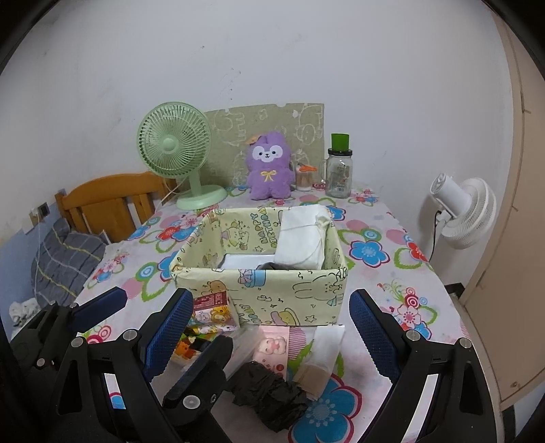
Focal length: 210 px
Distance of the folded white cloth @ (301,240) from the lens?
11.1 in

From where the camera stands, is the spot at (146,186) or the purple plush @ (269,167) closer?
The purple plush @ (269,167)

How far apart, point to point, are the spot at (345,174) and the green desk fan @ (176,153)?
18.6 in

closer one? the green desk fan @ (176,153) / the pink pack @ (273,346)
The pink pack

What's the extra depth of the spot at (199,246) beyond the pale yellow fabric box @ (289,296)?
2.7 in

